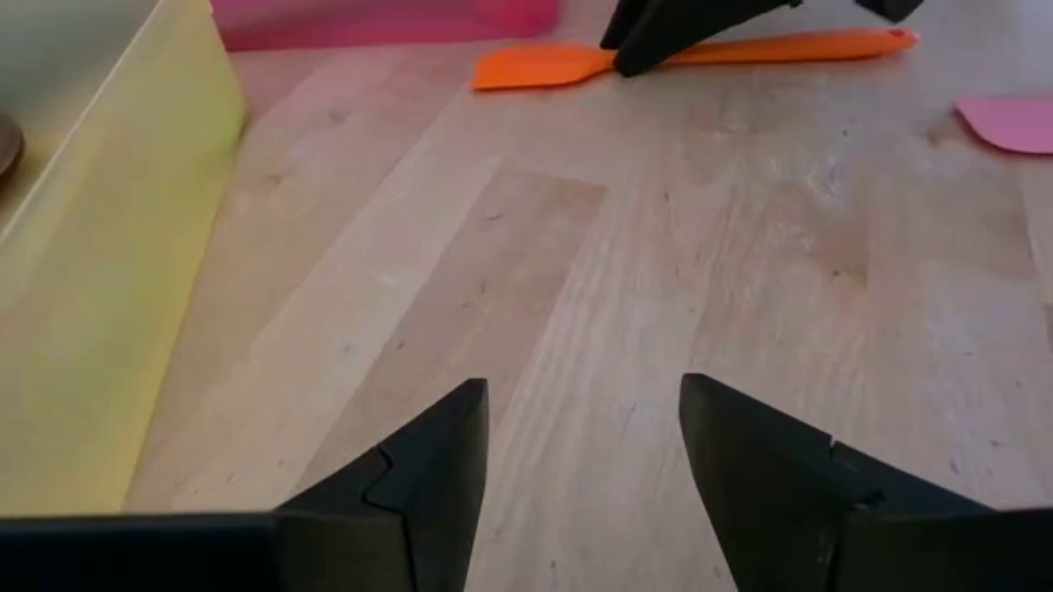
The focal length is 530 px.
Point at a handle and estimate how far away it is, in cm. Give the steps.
Pixel: (853, 43)
Endpoints: (673, 56), (917, 39)
Size in the image = √((917 − 673)² + (56 − 39)²) = 245 px
Physical size ≈ 11.1 cm
Distance from the camera = focal length × physical size ÷ size in the image = 530 × 11.1 ÷ 245 = 24.0 cm
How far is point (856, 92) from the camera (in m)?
0.233
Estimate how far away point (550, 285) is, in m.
0.185
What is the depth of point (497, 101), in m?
0.261
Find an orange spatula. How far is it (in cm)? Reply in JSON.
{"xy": [520, 66], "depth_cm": 26.8}
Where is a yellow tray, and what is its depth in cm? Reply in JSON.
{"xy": [119, 83], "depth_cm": 17.7}
